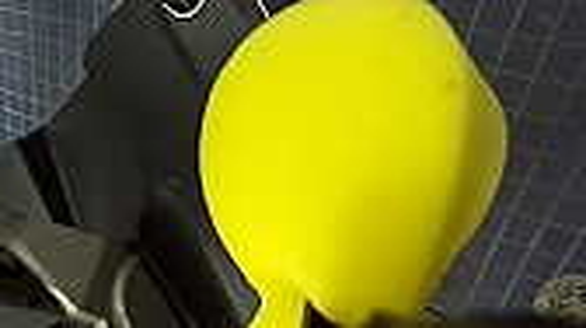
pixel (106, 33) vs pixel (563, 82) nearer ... pixel (106, 33)
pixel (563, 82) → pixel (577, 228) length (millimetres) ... 234
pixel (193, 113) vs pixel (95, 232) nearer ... pixel (193, 113)
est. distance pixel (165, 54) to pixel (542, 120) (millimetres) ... 537
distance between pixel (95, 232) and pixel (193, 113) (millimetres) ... 265
